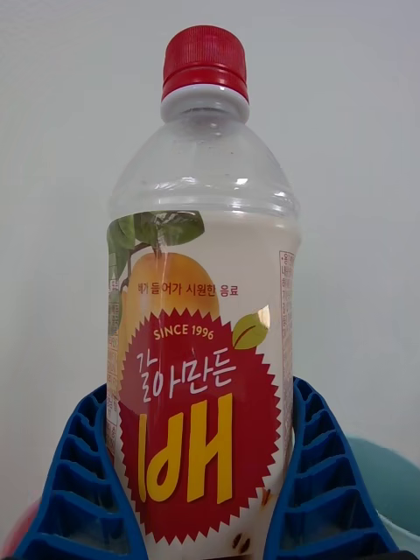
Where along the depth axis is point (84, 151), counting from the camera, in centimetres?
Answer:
Depth: 35.6 centimetres.
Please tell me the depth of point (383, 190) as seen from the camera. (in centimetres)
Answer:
Maybe 45.7 centimetres.
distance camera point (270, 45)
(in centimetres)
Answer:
The depth is 41.4 centimetres.
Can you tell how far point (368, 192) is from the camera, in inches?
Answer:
Close to 17.8 inches.
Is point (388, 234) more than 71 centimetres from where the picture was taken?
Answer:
no
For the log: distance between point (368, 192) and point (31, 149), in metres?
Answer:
approx 0.406 metres
